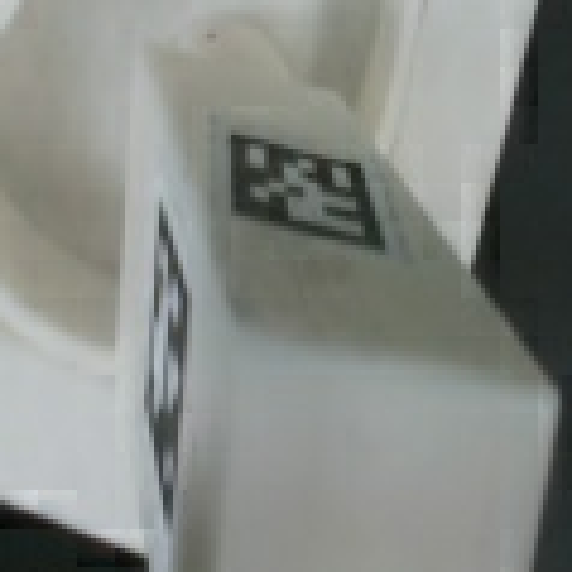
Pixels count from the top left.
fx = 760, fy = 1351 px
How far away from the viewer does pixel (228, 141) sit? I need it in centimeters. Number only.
11.0
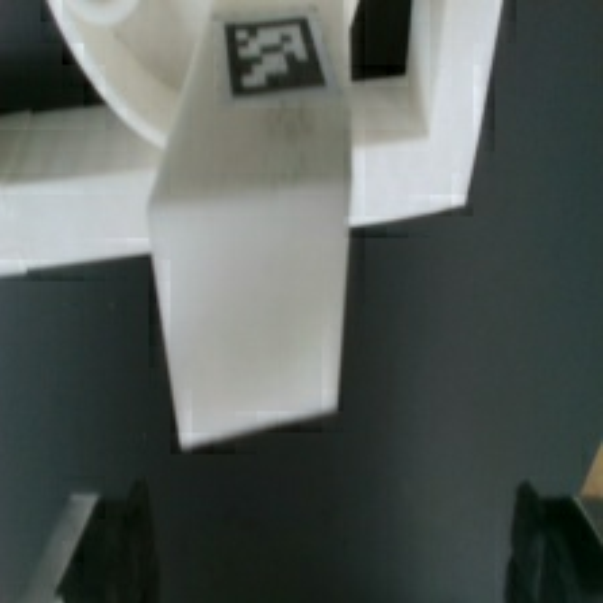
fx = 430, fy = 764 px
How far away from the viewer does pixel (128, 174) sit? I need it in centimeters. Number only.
15.3
